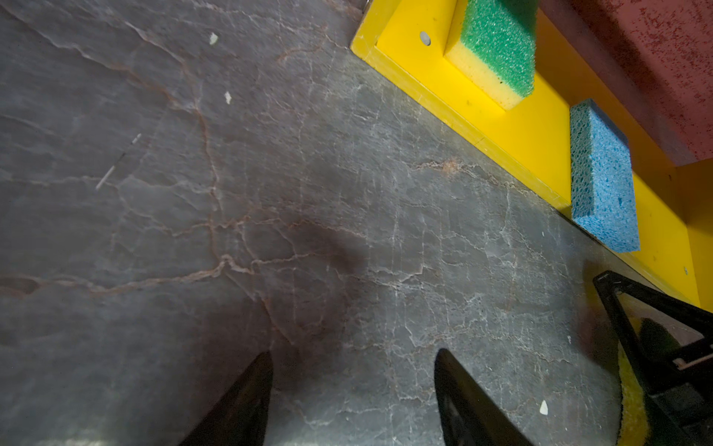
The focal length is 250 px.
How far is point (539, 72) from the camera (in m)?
0.240
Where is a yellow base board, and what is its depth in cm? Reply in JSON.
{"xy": [523, 135], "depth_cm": 20.7}
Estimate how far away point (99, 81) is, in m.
0.099
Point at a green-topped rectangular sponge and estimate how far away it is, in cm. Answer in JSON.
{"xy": [491, 36], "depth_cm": 17.3}
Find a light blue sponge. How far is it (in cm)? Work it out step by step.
Position in the image: (602, 181)
Edges: (592, 100), (607, 246)
Span in pixels = √((607 - 592)² + (246 - 100)²) = 147 px
True span ≈ 13.0 cm
Distance = focal length × true span / span in pixels = 250 × 13.0 / 147 = 22.1 cm
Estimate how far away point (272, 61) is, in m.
0.134
